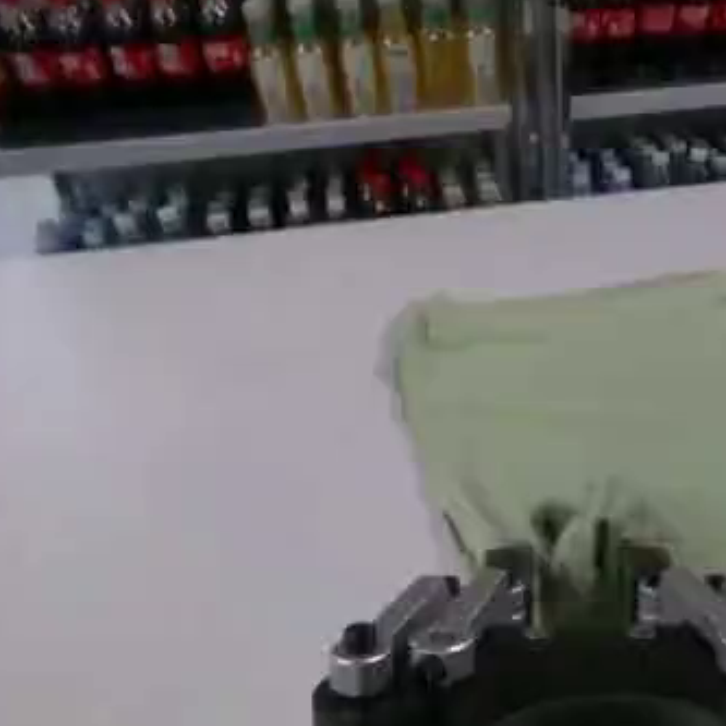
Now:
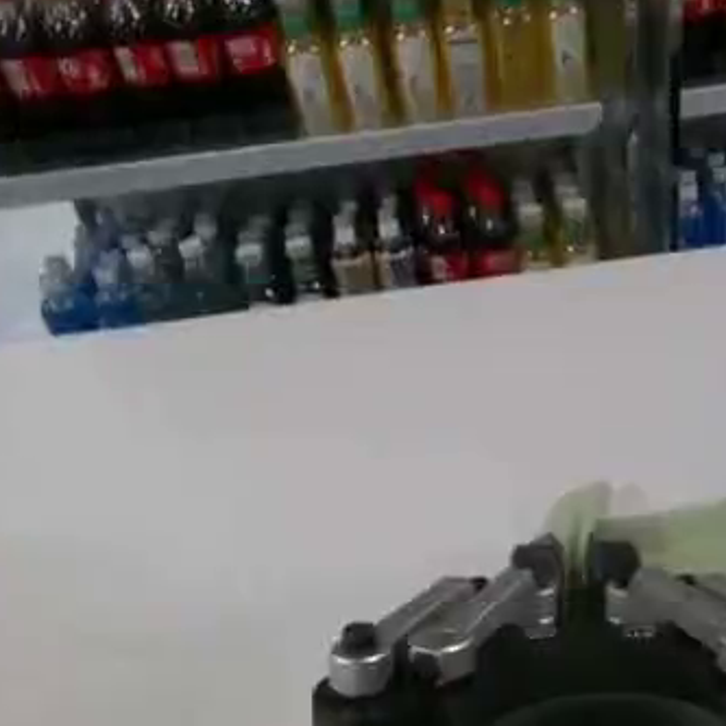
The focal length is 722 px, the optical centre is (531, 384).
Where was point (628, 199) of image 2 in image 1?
[533, 184]
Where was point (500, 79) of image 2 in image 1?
[427, 84]
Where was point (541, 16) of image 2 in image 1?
[461, 35]
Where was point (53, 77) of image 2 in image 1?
[55, 69]
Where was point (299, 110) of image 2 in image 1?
[263, 103]
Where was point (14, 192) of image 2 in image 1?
[15, 163]
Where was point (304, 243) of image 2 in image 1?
[264, 212]
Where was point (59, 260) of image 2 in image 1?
[49, 224]
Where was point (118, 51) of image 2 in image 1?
[112, 49]
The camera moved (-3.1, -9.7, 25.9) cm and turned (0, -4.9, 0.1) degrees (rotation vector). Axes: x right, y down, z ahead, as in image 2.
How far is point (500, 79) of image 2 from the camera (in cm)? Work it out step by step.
Same point in image 1: (427, 84)
Lens distortion: small
With the camera's turn undone = (427, 84) rotated by (0, 4.9, -0.1) degrees = (489, 87)
Disparity in x = 489 - 500 = -11 px
Pixels from centre = 489 - 531 = -42 px
Depth = (focal length * move right - pixels from centre * move ahead) / disparity = (722 * (-3.1) - (-42) * 25.9) / (-11) = (-2238.2 - (-1087.8)) / (-11) = -1150.4 / (-11) = 104.6 cm
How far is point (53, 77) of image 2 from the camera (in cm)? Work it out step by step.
Same point in image 1: (55, 69)
Lens distortion: small
With the camera's turn undone = (55, 69) rotated by (0, 4.9, -0.1) degrees = (139, 86)
Disparity in x = 139 - 53 = 86 px
Pixels from centre = 139 - 531 = -392 px
Depth = (focal length * move right - pixels from centre * move ahead) / disparity = (722 * (-3.1) - (-392) * 25.9) / 86 = (-2238.2 - (-10152.8)) / 86 = 7914.6 / 86 = 92.0 cm
